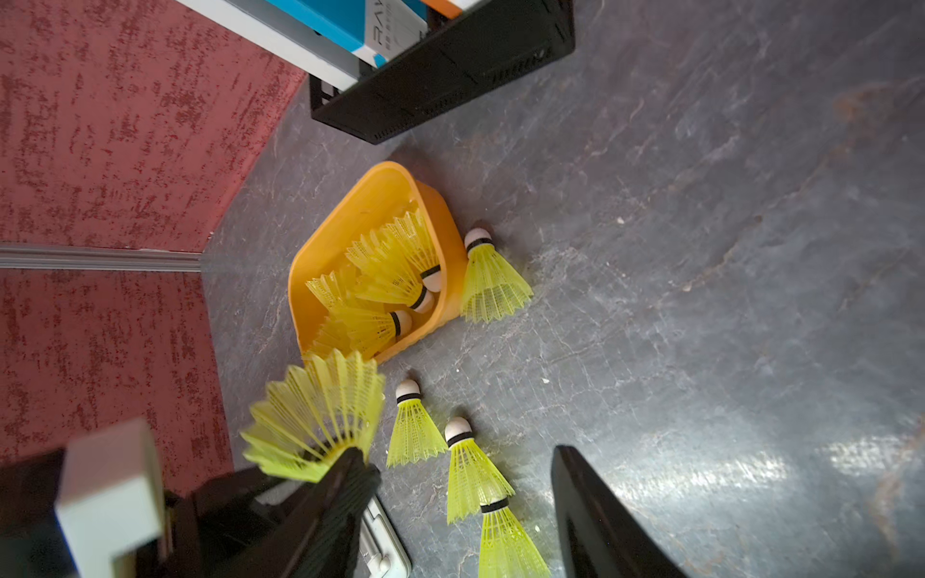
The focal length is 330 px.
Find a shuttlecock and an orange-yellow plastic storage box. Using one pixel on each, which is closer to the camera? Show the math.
Shuttlecock: pixel (486, 273), depth ≈ 27.2 cm
Orange-yellow plastic storage box: pixel (387, 193), depth ≈ 35.5 cm
Depths: 27.2 < 35.5
Closer: shuttlecock
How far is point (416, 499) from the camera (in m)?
0.379
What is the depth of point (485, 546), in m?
0.281
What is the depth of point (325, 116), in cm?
34.5
